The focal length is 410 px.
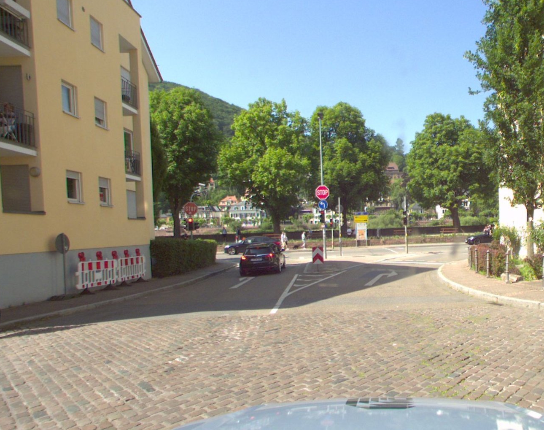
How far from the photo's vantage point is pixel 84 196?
1557cm

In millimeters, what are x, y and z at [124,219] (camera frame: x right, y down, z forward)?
(-5399, 240, 17842)

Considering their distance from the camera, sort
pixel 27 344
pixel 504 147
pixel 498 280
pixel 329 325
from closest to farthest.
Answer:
pixel 329 325 → pixel 27 344 → pixel 498 280 → pixel 504 147

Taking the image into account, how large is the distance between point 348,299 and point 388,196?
120ft

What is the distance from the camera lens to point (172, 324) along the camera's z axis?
8514 mm

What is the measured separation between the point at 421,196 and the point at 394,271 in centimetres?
3759

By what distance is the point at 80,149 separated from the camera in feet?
51.0

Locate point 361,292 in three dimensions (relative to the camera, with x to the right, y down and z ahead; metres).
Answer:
(2.60, 2.19, 11.43)

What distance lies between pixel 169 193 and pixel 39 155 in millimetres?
36169

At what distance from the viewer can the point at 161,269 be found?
64.6ft

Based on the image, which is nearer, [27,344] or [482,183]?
[27,344]

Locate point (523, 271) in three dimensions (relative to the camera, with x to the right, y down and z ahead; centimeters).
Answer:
(784, 171, 1129)

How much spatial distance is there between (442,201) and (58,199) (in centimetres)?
4122

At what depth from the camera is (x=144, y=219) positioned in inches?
760

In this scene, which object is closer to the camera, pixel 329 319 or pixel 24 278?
pixel 329 319

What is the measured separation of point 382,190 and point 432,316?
137ft

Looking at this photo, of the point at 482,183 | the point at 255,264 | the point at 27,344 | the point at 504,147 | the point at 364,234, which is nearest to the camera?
the point at 27,344

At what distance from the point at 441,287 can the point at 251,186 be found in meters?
34.8

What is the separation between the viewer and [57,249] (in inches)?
560

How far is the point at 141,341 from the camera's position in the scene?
23.9 feet

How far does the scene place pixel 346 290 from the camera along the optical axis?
12.2 metres

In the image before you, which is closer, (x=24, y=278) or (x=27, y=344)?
(x=27, y=344)

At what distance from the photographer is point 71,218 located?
14.9 m
